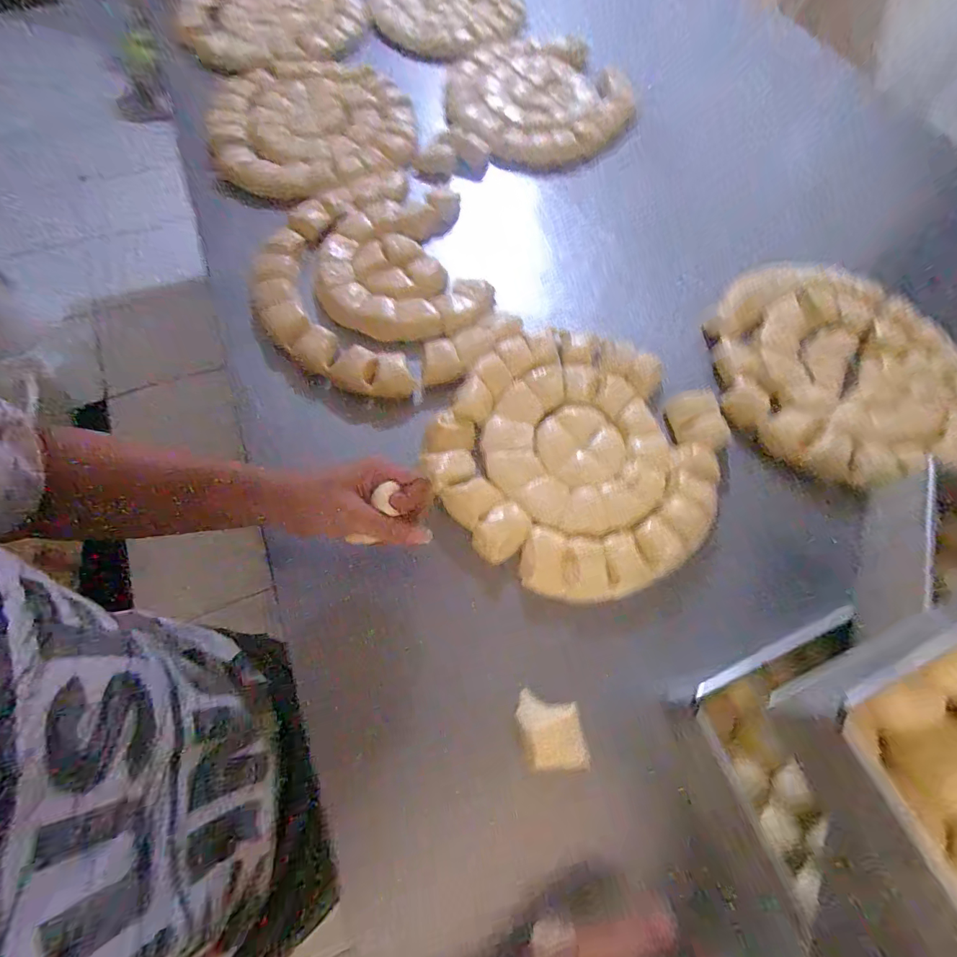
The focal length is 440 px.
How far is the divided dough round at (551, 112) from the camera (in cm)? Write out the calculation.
Edge pixels: (444, 104), (635, 104)
Physical size ≈ 29.6 cm
Size in the image = 635 − 444 = 191 px
Depth = focal length × physical size / size in the image = 440 × 29.6 / 191 = 68.2 cm
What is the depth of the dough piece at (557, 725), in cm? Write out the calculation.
Edge pixels: (535, 695), (535, 771)
Physical size ≈ 5.7 cm
Size in the image = 771 − 695 = 76 px
Depth = focal length × physical size / size in the image = 440 × 5.7 / 76 = 33.0 cm
